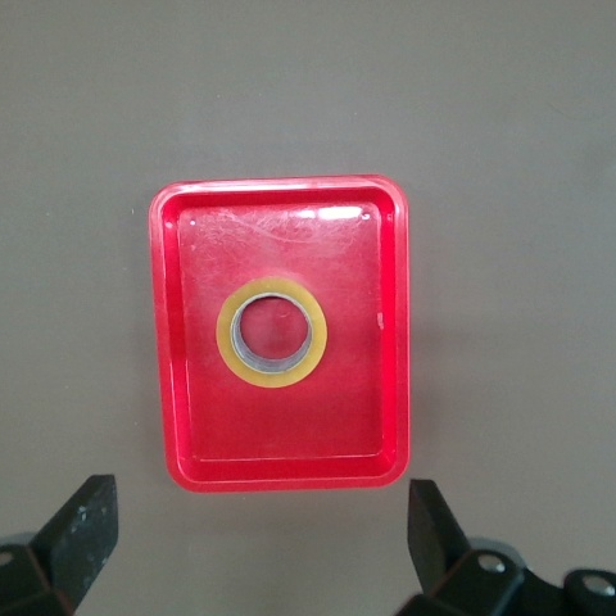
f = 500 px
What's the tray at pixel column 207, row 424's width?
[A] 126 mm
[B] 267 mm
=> [B]
